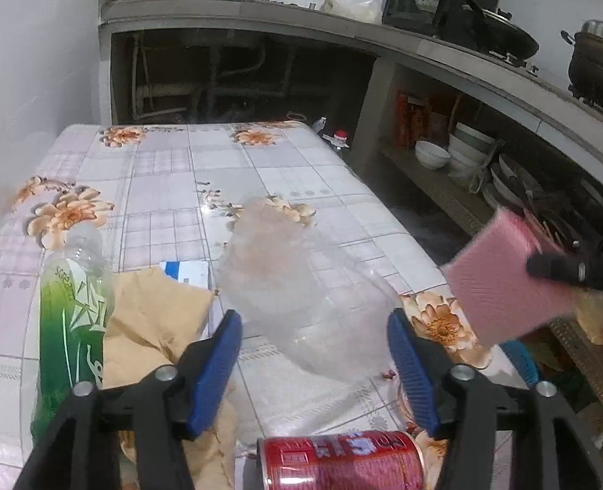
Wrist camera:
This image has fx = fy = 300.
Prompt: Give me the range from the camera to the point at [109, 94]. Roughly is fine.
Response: 0.79 meters.

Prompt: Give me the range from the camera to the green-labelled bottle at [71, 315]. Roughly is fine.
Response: 0.15 meters.

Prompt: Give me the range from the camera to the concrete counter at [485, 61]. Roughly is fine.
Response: 0.50 meters.

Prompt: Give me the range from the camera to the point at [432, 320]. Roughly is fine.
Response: 0.28 meters.

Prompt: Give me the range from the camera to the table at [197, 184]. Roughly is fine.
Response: 0.40 meters.

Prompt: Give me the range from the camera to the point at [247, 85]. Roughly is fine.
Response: 1.23 meters.

